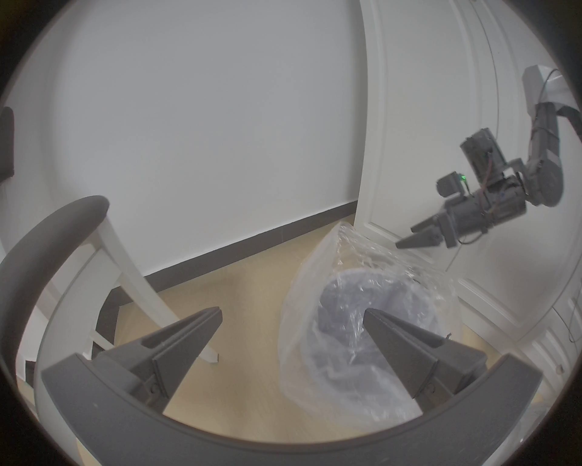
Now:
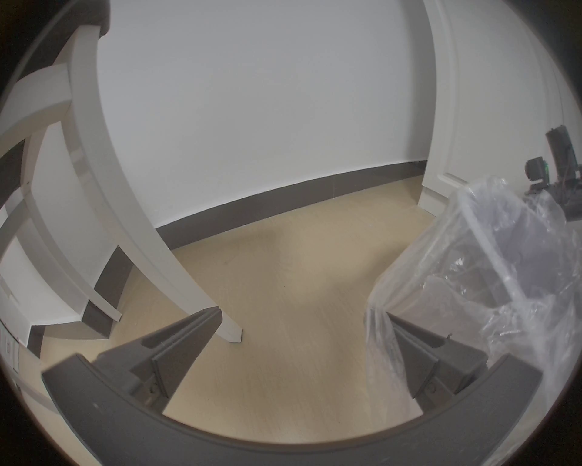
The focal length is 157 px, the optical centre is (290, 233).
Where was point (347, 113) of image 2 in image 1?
[290, 178]
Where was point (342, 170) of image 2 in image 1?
[288, 221]
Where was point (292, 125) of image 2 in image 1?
[244, 194]
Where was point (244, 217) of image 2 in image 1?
[211, 266]
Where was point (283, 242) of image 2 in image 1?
[241, 286]
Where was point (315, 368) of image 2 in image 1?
[265, 372]
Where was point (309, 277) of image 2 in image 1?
[260, 313]
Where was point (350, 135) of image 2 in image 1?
[293, 194]
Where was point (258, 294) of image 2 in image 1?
[225, 328]
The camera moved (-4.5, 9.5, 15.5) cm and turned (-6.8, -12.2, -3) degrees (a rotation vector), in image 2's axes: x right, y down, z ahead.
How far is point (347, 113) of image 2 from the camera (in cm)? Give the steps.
In image 1: (290, 178)
Lens distortion: too large to triangulate
Depth: about 41.4 cm
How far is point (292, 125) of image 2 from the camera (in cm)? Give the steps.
In image 1: (244, 194)
Lens distortion: too large to triangulate
Depth: about 39.0 cm
